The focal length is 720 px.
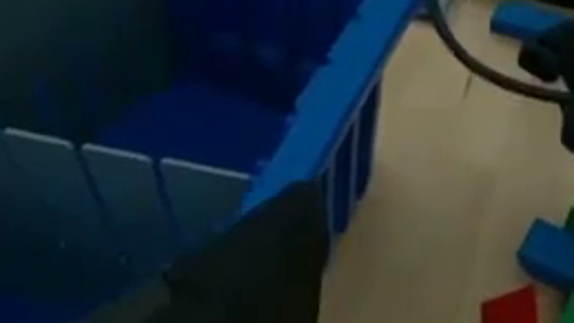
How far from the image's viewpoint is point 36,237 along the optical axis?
0.39m

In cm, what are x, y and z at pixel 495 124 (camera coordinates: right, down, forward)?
(15.7, -2.7, 52.7)

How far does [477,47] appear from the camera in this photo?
1.879ft

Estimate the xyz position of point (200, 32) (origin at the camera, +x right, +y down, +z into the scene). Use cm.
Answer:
(-5.7, -8.9, 50.5)

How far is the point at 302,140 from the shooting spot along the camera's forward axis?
0.932 ft

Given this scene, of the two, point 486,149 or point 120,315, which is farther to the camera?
point 486,149

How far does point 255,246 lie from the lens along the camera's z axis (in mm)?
84

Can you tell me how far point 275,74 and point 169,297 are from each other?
435 mm

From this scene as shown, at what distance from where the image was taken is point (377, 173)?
51.4cm

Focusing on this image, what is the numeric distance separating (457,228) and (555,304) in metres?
0.08

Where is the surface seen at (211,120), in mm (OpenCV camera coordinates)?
(-51, -30, 530)

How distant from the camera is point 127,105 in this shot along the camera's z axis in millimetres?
532

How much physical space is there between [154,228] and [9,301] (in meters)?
0.16

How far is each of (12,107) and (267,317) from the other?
15.69 inches

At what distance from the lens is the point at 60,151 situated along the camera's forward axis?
309mm

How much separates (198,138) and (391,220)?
147 millimetres

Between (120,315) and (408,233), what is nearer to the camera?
(120,315)

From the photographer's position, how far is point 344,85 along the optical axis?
0.991ft

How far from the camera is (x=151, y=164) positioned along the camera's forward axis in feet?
0.98

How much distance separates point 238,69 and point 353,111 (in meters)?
0.23
